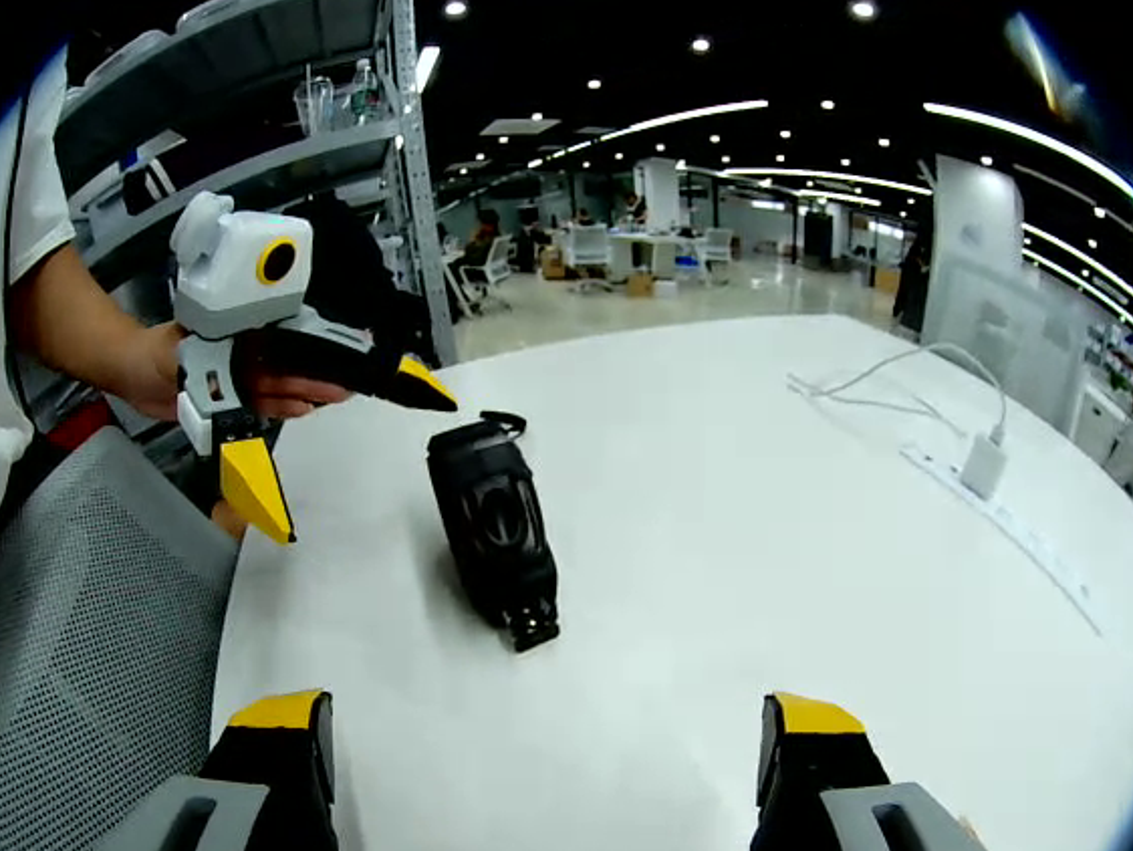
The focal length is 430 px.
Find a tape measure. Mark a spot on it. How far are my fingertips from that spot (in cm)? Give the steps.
Where the fingertips would meet: at (558, 682), depth ≈ 12.5 cm
Tape measure: at (496, 525), depth ≈ 19.7 cm
Ahead = object depth - fingertip depth = 19.7 - 12.5 = 7.2 cm
Right of the fingertips ≈ -2.7 cm
Down from the fingertips ≈ -4.4 cm
Distance = sqrt(ahead^2 + right^2 + down^2) = sqrt(7.2^2 + (-2.7)^2 + (-4.4)^2) = 8.9 cm
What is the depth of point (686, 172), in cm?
440.7
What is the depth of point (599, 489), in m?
0.305
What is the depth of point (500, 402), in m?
0.451
